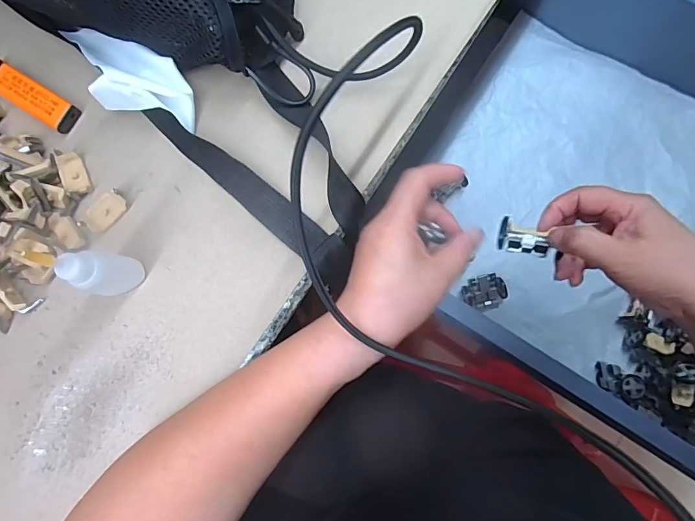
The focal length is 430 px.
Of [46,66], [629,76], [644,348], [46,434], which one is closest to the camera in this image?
[46,434]

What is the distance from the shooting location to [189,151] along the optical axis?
0.997ft

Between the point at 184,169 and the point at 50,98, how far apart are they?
0.115 m

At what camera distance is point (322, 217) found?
29.5cm

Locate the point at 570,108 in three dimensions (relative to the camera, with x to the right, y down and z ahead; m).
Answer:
(0.282, -0.194, 0.576)

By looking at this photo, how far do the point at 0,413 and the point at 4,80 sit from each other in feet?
0.808

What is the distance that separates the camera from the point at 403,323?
26.0 cm

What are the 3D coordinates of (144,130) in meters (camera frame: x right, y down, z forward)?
(-0.151, -0.097, 0.308)

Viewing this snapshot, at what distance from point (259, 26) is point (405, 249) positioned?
0.581 ft

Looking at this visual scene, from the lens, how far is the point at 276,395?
0.248 m

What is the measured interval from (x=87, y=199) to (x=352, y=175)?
0.196 metres

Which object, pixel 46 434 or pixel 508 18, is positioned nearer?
pixel 46 434

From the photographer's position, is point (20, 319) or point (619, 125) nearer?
point (20, 319)

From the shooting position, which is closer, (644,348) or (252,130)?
(252,130)

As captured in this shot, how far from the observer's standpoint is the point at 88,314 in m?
0.292

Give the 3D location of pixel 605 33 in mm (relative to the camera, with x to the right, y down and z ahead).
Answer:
(313, -277, 556)

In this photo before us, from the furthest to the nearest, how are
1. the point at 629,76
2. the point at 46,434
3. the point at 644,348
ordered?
the point at 629,76 > the point at 644,348 > the point at 46,434

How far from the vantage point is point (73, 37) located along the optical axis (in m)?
0.310

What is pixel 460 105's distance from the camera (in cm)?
57.5

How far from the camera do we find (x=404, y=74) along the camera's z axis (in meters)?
0.311

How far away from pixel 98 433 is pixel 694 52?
0.706m

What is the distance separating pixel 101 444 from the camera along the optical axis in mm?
282

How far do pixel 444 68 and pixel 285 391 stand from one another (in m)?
0.244
